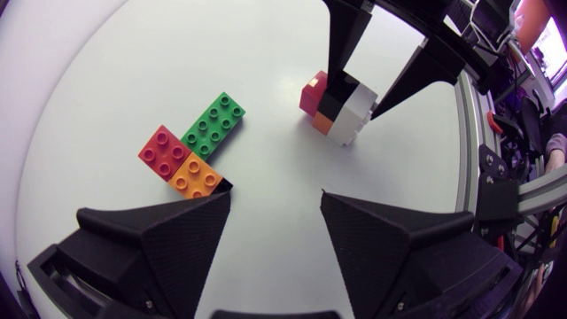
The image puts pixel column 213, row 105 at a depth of 7.3 in.
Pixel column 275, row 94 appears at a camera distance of 8.8 in.
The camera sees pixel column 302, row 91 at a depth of 6.7 in.
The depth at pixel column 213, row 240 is 3.6 in.
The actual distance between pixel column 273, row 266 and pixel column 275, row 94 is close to 7.1 in.
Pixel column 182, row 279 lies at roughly 2.4 in from the camera.
